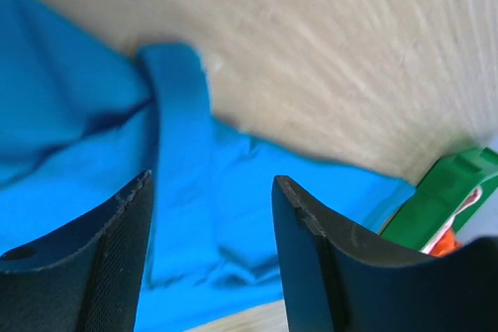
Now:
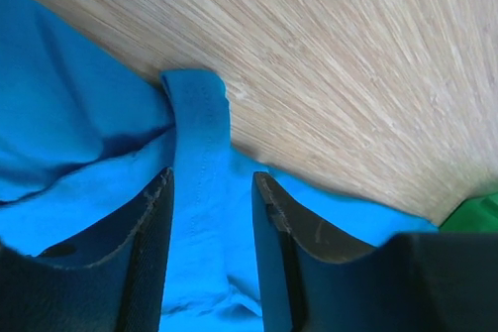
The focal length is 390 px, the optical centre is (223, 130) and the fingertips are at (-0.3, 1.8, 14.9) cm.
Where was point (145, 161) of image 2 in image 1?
[128, 136]
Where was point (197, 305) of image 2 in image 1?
[190, 276]
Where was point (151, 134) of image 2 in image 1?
[134, 108]
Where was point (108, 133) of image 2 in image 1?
[91, 109]
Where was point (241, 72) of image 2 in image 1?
[217, 43]
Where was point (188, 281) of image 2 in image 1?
[178, 255]
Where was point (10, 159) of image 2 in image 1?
out of view
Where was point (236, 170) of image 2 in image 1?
[218, 141]
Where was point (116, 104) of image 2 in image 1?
[98, 79]
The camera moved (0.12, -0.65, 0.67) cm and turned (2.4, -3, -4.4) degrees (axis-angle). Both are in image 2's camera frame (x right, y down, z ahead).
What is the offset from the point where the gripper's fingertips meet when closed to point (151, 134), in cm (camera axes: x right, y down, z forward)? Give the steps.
In image 1: (134, 108)
Lens distortion: small
Corrected for the turn = (134, 108) rotated by (-2.4, 3, 4.4) degrees = (157, 119)
Shift in y = 119 - 134 = -15 px
Pixels from centre = 119 - 130 = -11 px
Depth = (focal length · move down - pixels from centre · move ahead) / shift = (390 · (-0.65) - (-11) · 0.67) / (-15) = (-253.5 - (-7.37)) / (-15) = -246.13 / (-15) = 16.4 cm
Right of the camera = (x - centre x) · depth / focal length = (151 - 223) · 16.4 / 390 = -3.0 cm
Down from the camera = (y - centre y) · depth / focal length = (134 - 130) · 16.4 / 390 = 0.2 cm
From the fingertips = (right, down, depth) - fingertips = (-3.0, 0.2, 16.4) - (-0.3, 1.8, 14.9) = (-2.7, -1.6, 1.5) cm
If I closed now, would that point be between the fingertips? no
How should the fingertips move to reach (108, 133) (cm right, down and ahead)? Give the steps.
In image 1: (91, 109)
Lens distortion: small
Corrected for the turn = (91, 109) rotated by (-2.4, 3, 4.4) degrees = (115, 116)
Shift in y = 116 - 133 = -17 px
Pixels from centre = 116 - 130 = -14 px
Depth = (focal length · move down - pixels from centre · move ahead) / shift = (390 · (-0.65) - (-14) · 0.67) / (-17) = (-253.5 - (-9.38)) / (-17) = -244.12 / (-17) = 14.4 cm
Right of the camera = (x - centre x) · depth / focal length = (108 - 223) · 14.4 / 390 = -4.2 cm
Down from the camera = (y - centre y) · depth / focal length = (133 - 130) · 14.4 / 390 = 0.1 cm
From the fingertips = (right, down, depth) - fingertips = (-4.2, 0.1, 14.4) - (-0.3, 1.8, 14.9) = (-3.9, -1.7, -0.5) cm
If I closed now, would that point be between the fingertips? maybe
